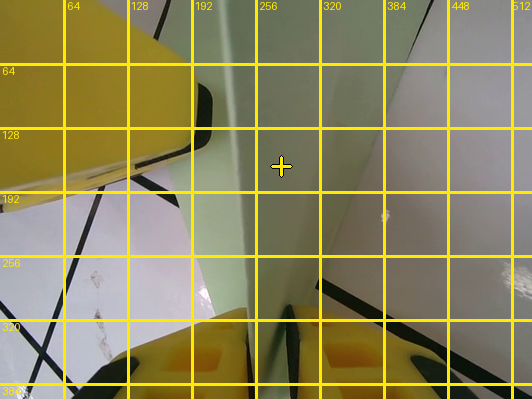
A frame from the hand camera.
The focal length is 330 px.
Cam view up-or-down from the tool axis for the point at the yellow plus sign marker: up
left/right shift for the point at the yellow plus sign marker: right by 0.4 centimetres
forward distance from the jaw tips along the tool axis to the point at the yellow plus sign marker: 4.1 centimetres
